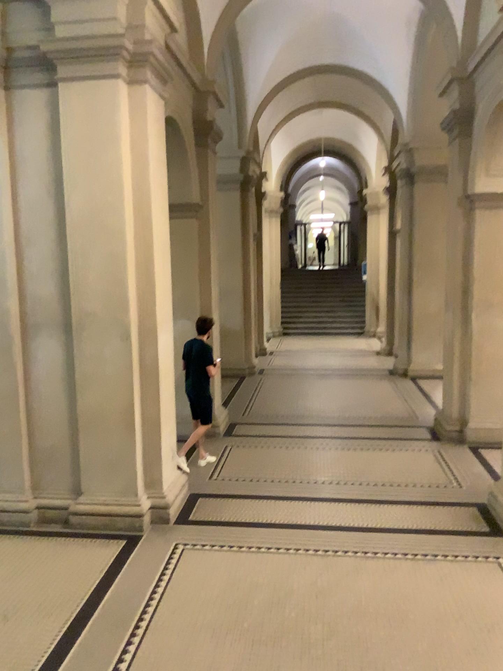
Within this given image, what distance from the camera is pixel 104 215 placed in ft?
15.9

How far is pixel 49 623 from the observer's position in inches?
146

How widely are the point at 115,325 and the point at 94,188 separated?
47.1 inches

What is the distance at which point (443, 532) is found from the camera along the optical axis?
4.94m

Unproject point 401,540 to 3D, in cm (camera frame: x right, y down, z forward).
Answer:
(128, 178, 481)

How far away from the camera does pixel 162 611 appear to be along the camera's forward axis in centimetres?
384

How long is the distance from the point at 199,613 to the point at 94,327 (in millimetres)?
2462

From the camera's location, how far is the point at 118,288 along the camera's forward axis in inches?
192

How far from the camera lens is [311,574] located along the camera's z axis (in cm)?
429

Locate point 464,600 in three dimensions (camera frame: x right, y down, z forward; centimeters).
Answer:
(149, 188, 393)

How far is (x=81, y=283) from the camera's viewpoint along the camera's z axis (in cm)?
484

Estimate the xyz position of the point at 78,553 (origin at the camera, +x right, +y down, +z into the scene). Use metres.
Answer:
(-1.46, 1.84, 4.65)

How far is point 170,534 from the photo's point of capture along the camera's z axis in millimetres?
4902

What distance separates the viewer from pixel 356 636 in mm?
3545
